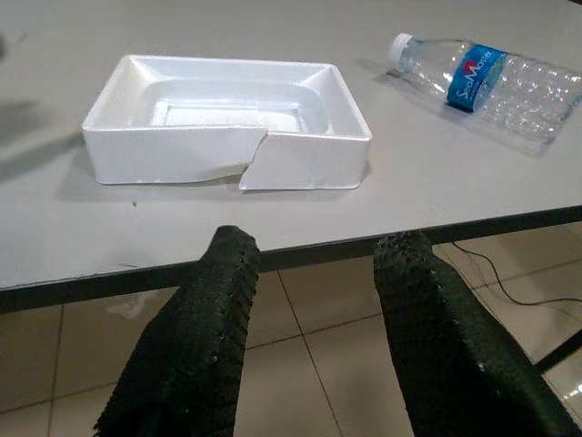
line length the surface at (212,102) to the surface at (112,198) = 0.112 m
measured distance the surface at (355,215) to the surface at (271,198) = 0.047 m
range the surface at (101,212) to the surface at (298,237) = 0.100 m
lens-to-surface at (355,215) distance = 0.204 m
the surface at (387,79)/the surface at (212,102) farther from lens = the surface at (387,79)
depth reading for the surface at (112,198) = 0.193 m
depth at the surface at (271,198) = 0.206 m
